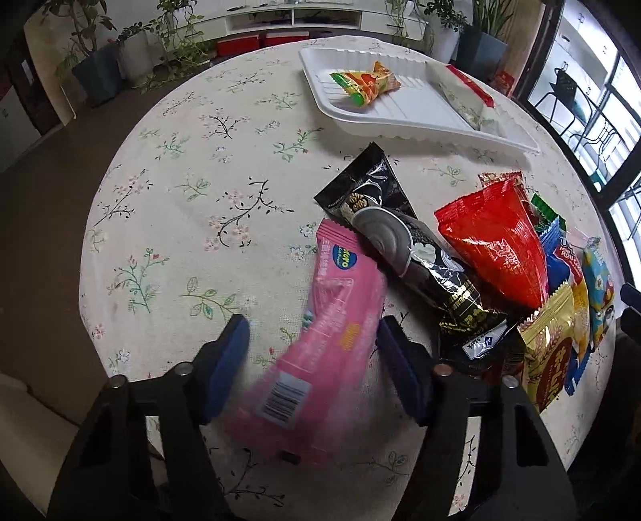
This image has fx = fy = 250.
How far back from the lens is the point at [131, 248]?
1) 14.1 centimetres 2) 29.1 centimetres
1) 14.1 centimetres
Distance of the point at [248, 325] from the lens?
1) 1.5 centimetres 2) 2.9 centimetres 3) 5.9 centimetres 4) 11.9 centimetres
4) 11.9 centimetres
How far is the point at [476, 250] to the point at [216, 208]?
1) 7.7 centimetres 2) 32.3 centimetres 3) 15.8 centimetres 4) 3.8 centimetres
3) 15.8 centimetres
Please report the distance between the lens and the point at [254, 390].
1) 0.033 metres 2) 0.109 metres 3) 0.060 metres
2) 0.109 metres
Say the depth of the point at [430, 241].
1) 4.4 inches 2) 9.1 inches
1) 4.4 inches
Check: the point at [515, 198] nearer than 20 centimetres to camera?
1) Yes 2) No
1) Yes
